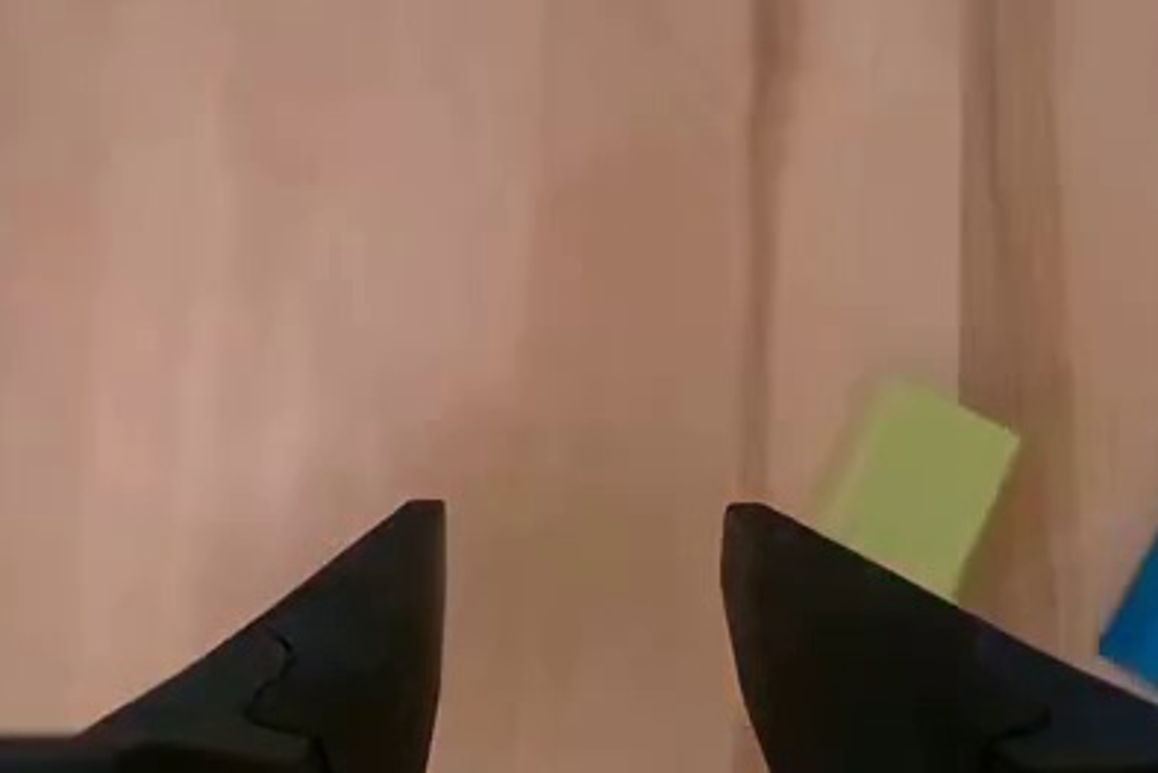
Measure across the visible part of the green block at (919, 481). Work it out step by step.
True span ≈ 3.1 cm
Opposite edges: (849, 444), (989, 519)
Apparent span = √((989 − 849)² + (519 − 444)²) = 159 px
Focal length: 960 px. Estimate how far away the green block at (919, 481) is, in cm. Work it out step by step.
Depth = focal length × true span ÷ apparent span = 960 × 3.1 ÷ 159 = 18.7 cm
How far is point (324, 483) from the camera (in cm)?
19.8
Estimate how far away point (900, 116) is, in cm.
20.5
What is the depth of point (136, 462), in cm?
19.7
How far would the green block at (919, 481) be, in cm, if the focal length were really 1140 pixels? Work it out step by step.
Depth = focal length × true span ÷ apparent span = 1140 × 3.1 ÷ 159 = 22.2 cm
